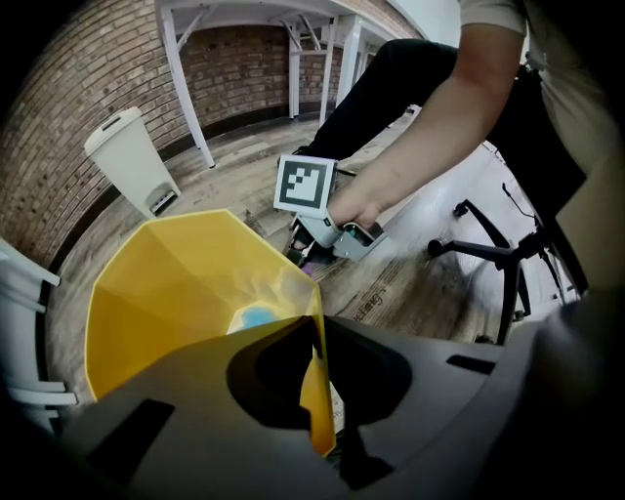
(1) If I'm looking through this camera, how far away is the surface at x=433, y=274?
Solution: 402 mm.
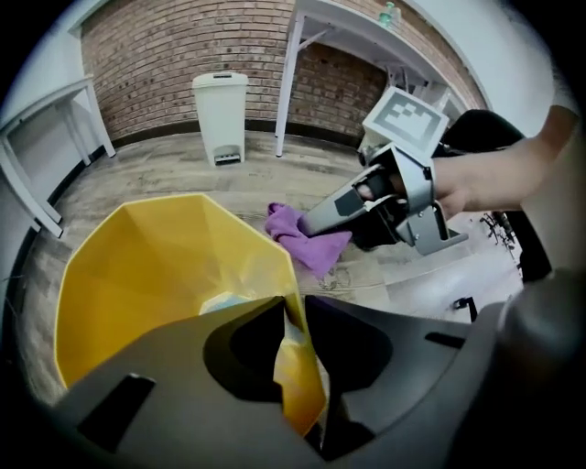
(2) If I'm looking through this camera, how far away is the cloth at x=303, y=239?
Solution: 153 mm.
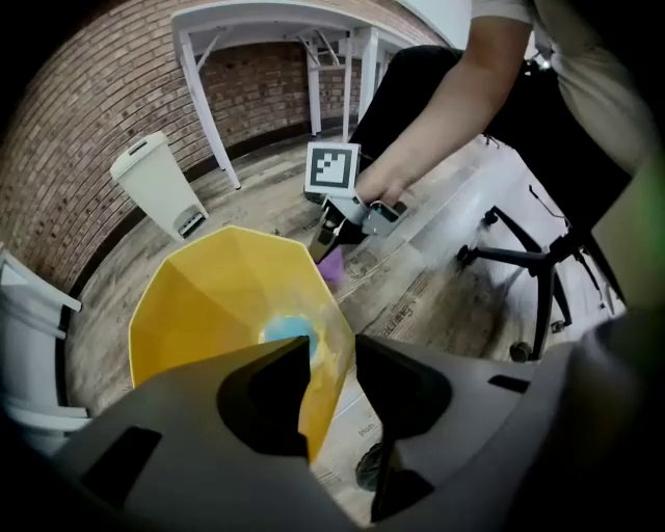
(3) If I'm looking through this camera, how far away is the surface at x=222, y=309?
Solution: 147 mm.
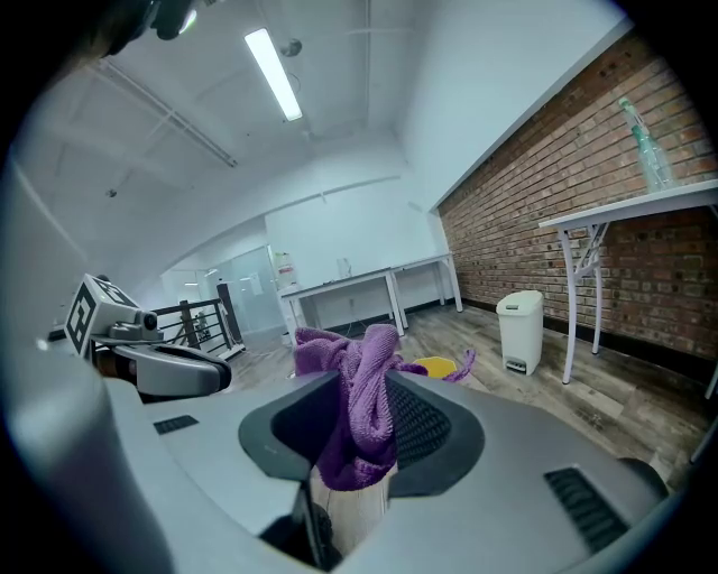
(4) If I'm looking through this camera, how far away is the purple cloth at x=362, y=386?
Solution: 100 mm.
